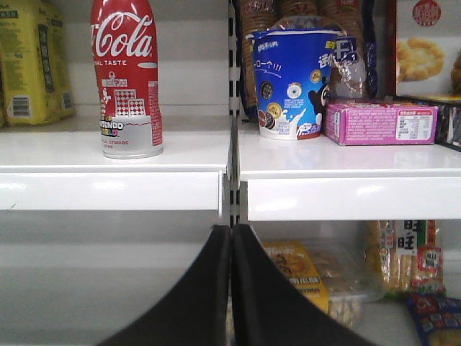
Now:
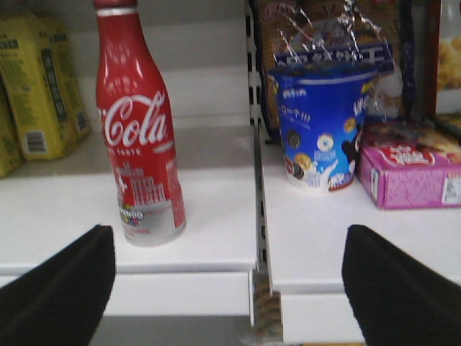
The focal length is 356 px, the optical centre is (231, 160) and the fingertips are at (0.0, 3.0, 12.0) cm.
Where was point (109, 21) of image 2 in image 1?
out of view
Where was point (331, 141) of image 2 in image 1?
[299, 89]
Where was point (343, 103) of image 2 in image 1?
[310, 53]
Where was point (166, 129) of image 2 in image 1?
[151, 49]
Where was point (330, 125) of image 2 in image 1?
[299, 74]
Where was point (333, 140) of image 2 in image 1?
[301, 89]
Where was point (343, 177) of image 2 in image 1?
[311, 127]
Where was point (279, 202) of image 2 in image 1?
[251, 144]
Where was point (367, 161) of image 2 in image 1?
[331, 111]
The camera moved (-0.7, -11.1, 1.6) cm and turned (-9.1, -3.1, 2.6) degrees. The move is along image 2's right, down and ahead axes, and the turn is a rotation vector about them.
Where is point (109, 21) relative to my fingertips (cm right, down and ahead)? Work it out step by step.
Match in image 1: out of view, so can't triangulate
Depth by eye ≈ 23.5 cm
Right of the camera = (x - centre x) · depth / focal length = (109 - 231) · 23.5 / 356 = -8.1 cm
Down from the camera = (y - centre y) · depth / focal length = (21 - 160) · 23.5 / 356 = -9.2 cm
Offset = (right, down, depth) - fingertips = (-8.1, -9.2, 23.5) - (0.0, 3.0, 12.0) = (-8.1, -12.2, 11.5) cm
Between the fingers? no
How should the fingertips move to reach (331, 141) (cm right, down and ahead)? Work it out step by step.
Match in image 1: (299, 89)
Lens distortion: small
Without the rotation = (299, 89) rotated by (9.1, 3.1, -2.6) degrees = (318, 23)
Parallax in y = 23 - 141 = -118 px
Pixels from centre = 23 - 160 = -137 px
Depth = (focal length · move down - pixels from centre · move ahead) / parallax = (356 · (-11.1) - (-137) · 1.6) / (-118) = (-3951.6 - (-219.2)) / (-118) = -3732.4 / (-118) = 31.6 cm
Right of the camera = (x - centre x) · depth / focal length = (331 - 231) · 31.6 / 356 = 8.9 cm
Down from the camera = (y - centre y) · depth / focal length = (141 - 160) · 31.6 / 356 = -1.7 cm
Offset = (right, down, depth) - fingertips = (8.9, -1.7, 31.6) - (0.0, 3.0, 12.0) = (8.9, -4.7, 19.6) cm
Between the fingers? no
